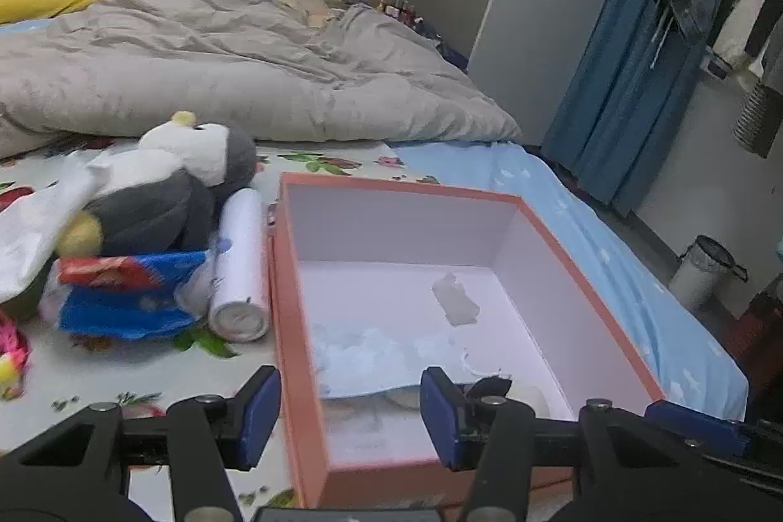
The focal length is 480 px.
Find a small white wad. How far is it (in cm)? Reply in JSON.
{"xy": [454, 300], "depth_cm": 55.8}
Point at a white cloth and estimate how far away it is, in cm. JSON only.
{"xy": [20, 243], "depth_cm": 38.8}
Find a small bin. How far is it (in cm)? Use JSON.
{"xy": [704, 267], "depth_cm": 162.9}
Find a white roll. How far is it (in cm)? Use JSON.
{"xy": [241, 262], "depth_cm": 47.2}
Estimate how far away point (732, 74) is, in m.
1.14
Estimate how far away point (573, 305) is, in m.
0.47
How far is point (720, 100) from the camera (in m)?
1.60
